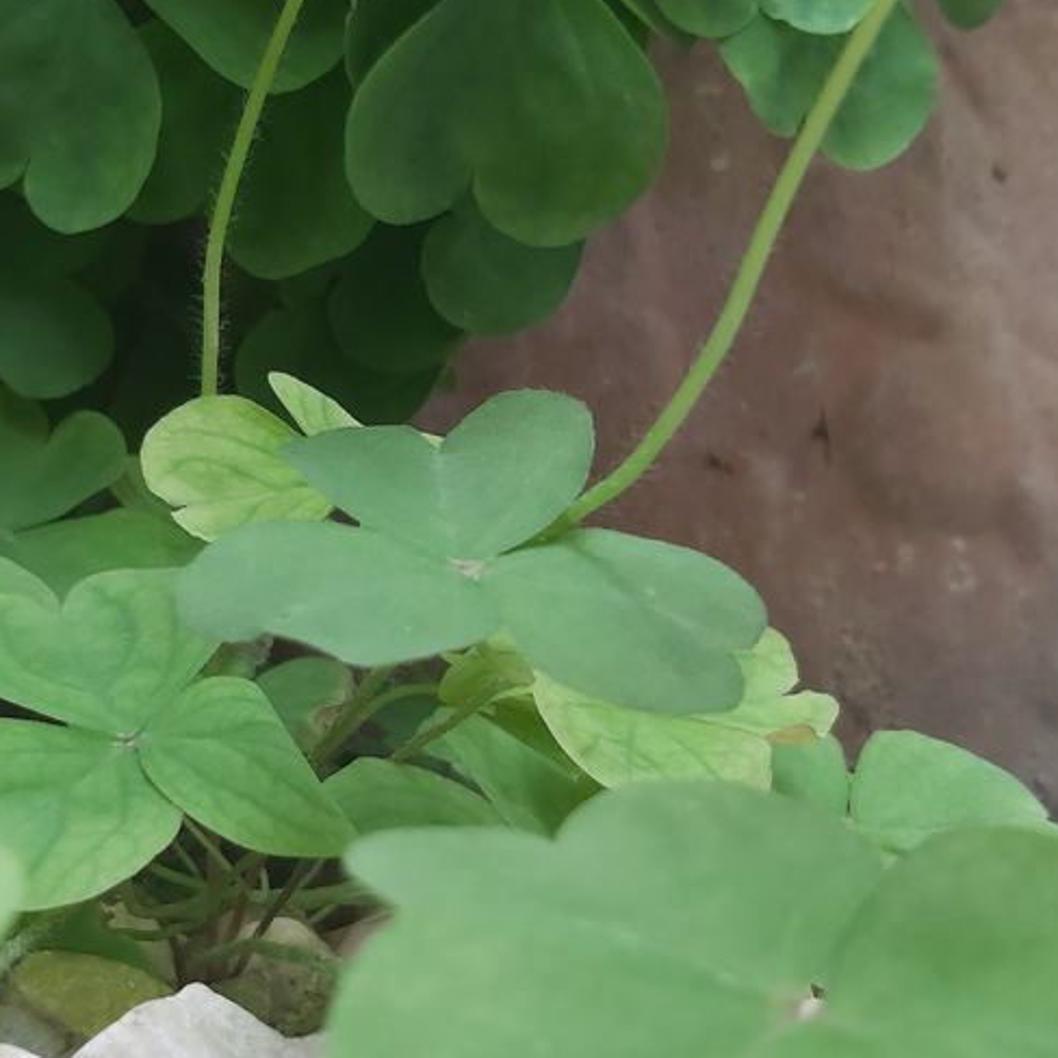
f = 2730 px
Question: real length of the oxalis leaf located at (480, 566), in cm?
Answer: 4 cm.

Question: Give the depth of the heart-shaped leaf located at (510, 109) relative to the camera. [cm]
Answer: 24 cm.

Question: How far does the camera sit from the thin plant stem located at (827, 120), in cm?
Answer: 21 cm.

Question: what is distance of the oxalis leaf located at (480, 566) to the camera
[cm]
Answer: 19 cm.

